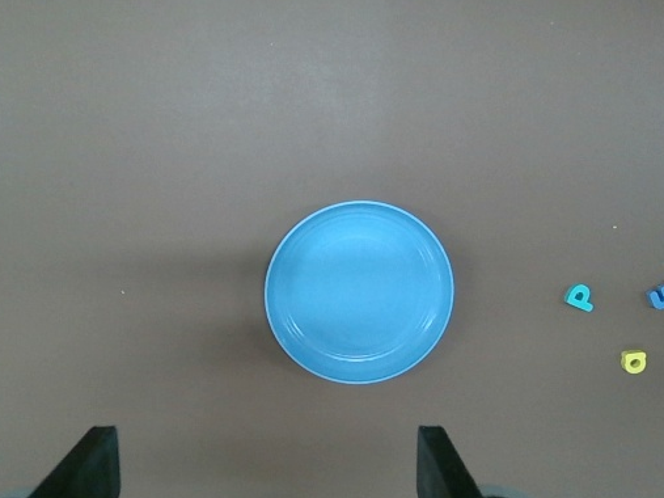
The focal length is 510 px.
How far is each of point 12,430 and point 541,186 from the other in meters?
0.643

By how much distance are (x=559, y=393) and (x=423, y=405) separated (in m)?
0.158

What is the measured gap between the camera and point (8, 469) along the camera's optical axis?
555 millimetres

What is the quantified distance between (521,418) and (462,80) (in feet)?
1.261

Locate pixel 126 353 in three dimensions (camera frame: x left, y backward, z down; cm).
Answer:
(22.6, -54.4, 11.4)

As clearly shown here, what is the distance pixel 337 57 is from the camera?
512 mm

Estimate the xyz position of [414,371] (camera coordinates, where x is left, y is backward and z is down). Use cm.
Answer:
(-9.2, -57.6, 13.7)

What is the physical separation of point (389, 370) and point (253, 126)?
0.967 ft

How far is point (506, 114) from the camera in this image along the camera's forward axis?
1.762 ft

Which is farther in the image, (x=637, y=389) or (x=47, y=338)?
(x=637, y=389)

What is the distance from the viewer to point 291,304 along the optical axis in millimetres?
540

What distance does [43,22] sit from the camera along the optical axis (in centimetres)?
48.1

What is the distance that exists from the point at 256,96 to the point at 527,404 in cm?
45.7

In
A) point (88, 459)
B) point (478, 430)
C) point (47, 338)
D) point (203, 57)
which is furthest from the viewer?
point (478, 430)

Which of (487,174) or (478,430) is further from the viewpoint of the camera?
(478,430)

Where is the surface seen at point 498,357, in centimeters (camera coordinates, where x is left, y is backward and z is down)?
(-18.6, -58.2, 12.1)

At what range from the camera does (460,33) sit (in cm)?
51.9

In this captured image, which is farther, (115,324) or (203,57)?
(115,324)

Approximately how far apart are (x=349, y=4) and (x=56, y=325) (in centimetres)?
45.6

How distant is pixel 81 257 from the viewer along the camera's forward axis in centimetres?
52.3

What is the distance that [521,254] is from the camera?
0.565 meters

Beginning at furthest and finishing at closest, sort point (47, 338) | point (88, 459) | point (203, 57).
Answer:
point (47, 338)
point (203, 57)
point (88, 459)

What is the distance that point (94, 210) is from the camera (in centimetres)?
51.6
